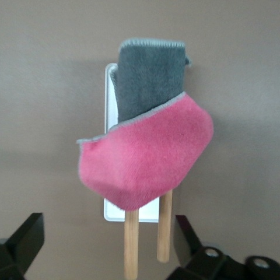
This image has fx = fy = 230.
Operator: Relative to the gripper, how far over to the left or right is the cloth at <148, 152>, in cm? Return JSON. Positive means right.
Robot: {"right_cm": 3.4}
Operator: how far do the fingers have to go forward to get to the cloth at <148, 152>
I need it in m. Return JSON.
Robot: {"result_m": 0.059}
